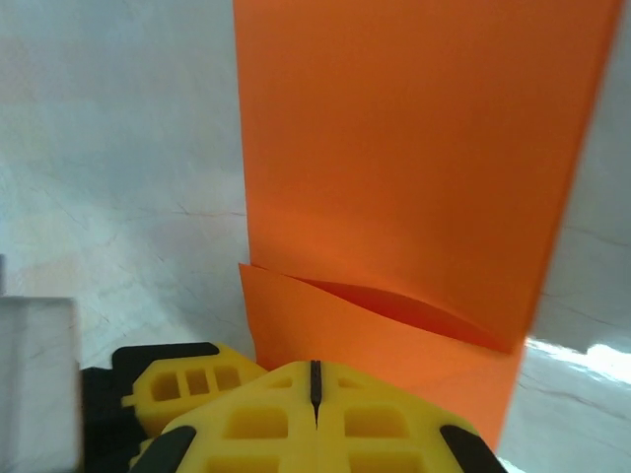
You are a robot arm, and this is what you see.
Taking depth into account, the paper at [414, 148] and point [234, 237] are 8.3 centimetres apart.
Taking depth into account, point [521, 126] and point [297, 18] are 6.6 centimetres apart.
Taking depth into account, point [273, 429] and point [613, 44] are 9.4 centimetres apart.
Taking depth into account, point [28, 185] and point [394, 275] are 29.5 centimetres apart.
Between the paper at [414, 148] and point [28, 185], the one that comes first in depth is the paper at [414, 148].
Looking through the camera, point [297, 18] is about 10.6 centimetres away.
